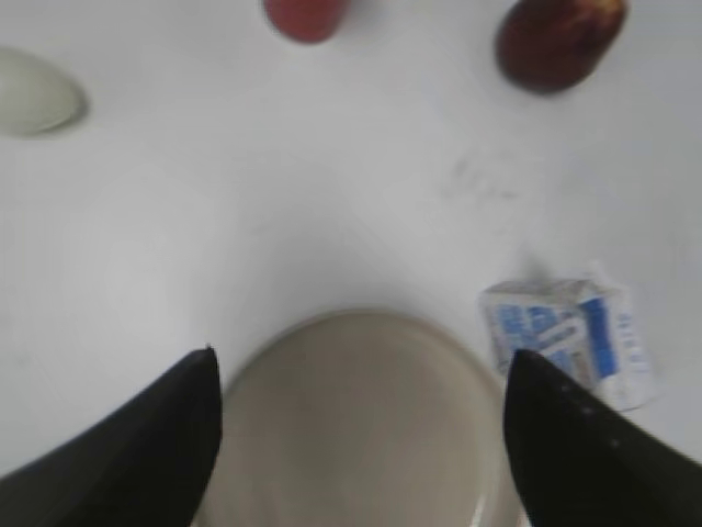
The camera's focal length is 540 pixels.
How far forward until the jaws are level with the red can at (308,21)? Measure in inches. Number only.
10.1
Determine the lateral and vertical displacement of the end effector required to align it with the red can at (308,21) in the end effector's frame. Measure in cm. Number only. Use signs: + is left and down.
+3.0, -8.2
